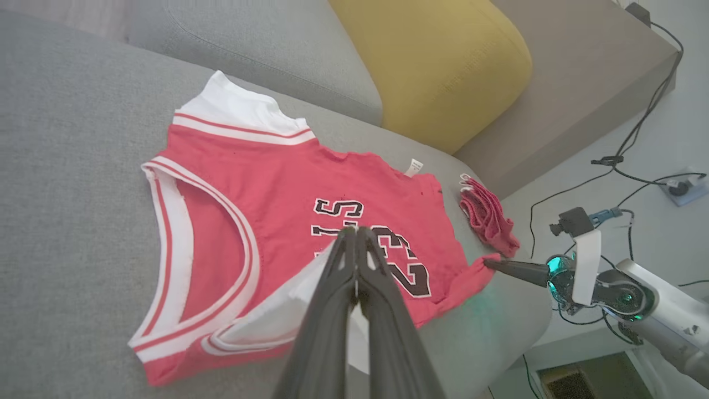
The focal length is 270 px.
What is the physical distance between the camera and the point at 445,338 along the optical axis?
0.34 m

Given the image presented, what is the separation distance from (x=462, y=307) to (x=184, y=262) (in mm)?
369

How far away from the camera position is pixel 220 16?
482 millimetres

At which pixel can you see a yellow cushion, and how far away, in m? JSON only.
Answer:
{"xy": [443, 60], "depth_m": 0.730}

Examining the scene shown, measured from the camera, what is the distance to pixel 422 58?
78.1 centimetres

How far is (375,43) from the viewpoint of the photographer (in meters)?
0.94

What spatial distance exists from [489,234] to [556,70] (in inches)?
23.69

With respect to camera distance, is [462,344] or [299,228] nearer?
[299,228]

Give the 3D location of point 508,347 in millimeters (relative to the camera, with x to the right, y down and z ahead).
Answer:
(259, 260, 438)

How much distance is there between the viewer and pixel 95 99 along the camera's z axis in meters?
0.23

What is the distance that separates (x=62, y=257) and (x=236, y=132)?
17.9cm

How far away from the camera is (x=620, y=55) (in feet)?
2.10

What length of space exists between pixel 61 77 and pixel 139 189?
0.14 metres

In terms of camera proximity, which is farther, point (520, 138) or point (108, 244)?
point (520, 138)

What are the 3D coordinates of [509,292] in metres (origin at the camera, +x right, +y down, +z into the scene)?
(0.305, 0.197, 0.518)

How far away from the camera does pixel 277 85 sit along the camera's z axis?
552 millimetres

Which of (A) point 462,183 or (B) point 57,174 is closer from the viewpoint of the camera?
(B) point 57,174

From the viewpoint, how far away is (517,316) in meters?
0.50
